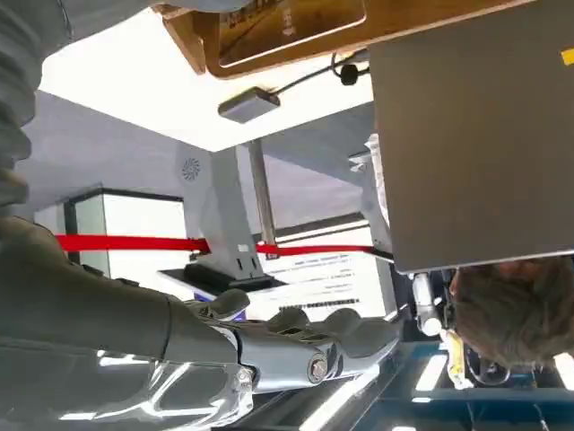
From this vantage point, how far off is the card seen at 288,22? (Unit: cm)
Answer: 13.8
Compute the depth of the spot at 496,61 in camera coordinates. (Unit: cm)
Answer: 29.4
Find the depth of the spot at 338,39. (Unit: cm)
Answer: 16.3
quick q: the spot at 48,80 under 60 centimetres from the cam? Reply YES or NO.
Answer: YES.
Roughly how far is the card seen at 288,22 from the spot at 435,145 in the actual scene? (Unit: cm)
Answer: 19.6
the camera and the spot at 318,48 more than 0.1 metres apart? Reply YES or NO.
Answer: YES.
